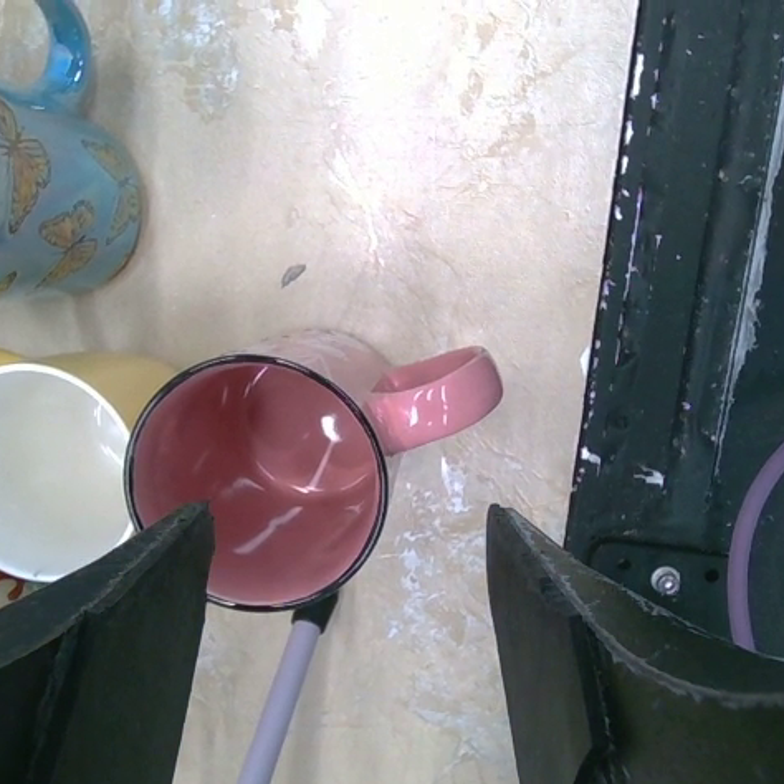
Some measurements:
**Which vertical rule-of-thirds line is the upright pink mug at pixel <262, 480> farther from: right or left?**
Right

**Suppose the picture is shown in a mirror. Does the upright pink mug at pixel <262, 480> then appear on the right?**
Yes

